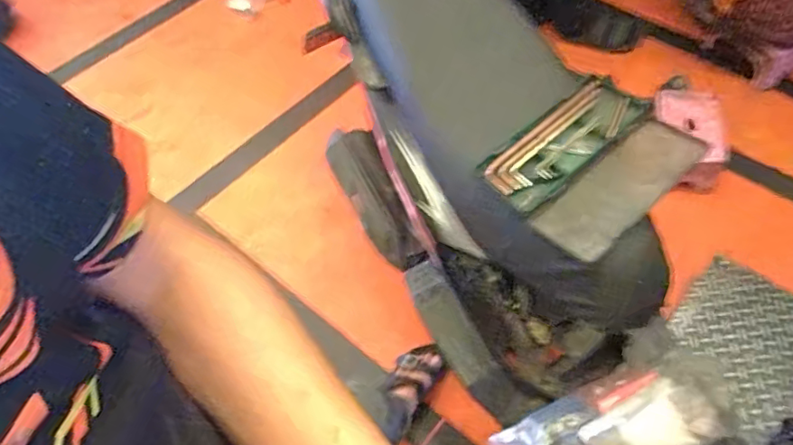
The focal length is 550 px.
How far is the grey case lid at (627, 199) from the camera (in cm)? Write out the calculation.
Endpoints: (556, 244), (686, 133)
Physical size ≈ 21.6 cm
Size in the image = √((686 - 556)² + (244 - 133)²) = 171 px
Distance from the camera = focal length × physical size / size in the image = 550 × 21.6 / 171 = 69.5 cm
